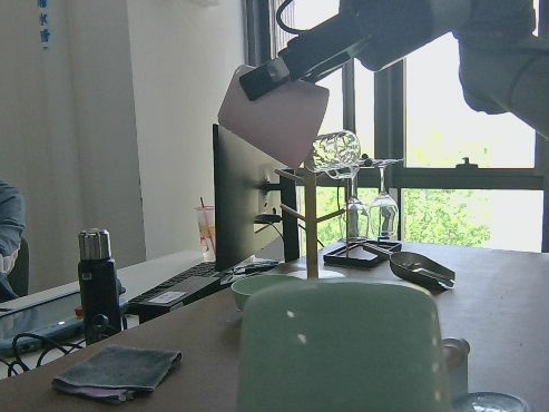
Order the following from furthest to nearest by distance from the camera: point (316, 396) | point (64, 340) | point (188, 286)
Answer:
1. point (188, 286)
2. point (64, 340)
3. point (316, 396)

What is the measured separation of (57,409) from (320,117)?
0.483 metres

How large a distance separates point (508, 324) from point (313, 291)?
80.3 centimetres

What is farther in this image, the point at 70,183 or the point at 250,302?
the point at 70,183

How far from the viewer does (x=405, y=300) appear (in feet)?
0.407

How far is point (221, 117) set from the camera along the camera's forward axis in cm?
42.8

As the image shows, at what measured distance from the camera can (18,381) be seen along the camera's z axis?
70.9 cm

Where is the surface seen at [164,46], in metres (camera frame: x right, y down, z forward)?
(-0.554, -0.806, 2.671)

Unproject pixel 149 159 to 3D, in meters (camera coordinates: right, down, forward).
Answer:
(-0.609, -0.226, 2.590)

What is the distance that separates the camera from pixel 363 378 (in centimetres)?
11.6

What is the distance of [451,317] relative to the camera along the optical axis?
0.859 meters

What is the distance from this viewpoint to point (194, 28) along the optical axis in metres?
2.866

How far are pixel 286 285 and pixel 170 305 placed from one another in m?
1.041

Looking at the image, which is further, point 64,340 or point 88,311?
point 64,340

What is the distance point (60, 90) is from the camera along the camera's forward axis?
258.8 centimetres

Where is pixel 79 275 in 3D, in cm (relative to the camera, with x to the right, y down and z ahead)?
(-38.3, 13.8, 104.5)

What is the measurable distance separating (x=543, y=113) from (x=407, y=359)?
37.7 centimetres

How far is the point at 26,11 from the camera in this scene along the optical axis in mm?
2573

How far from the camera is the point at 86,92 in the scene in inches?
102.02

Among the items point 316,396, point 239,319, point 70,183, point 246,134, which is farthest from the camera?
point 70,183

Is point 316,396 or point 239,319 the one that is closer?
point 316,396

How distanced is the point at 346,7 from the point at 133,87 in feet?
7.339

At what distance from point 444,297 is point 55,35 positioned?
7.583 ft
